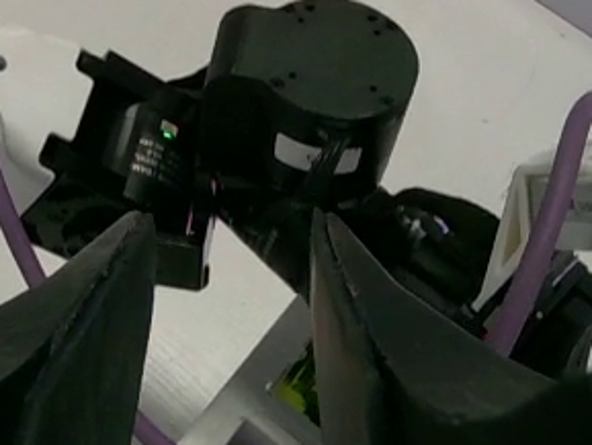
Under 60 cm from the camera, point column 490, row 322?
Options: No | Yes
Yes
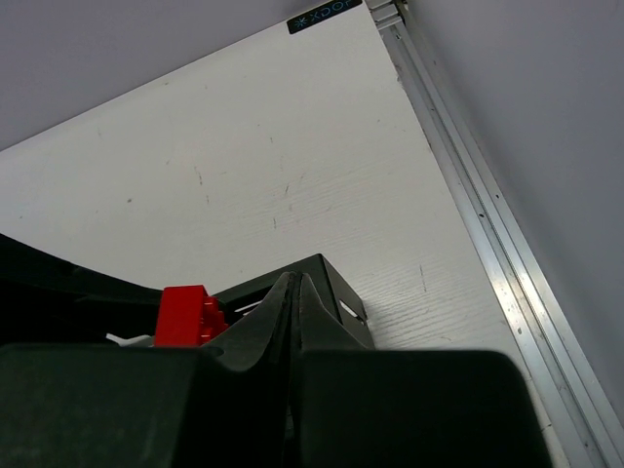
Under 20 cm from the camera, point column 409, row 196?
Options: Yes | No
No
